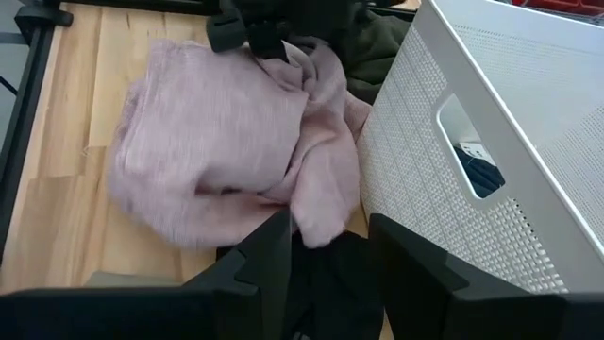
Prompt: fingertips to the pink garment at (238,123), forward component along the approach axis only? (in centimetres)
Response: 16.5 cm from the fingertips.

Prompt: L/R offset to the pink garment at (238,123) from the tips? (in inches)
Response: I'd say 2.7 in to the left.

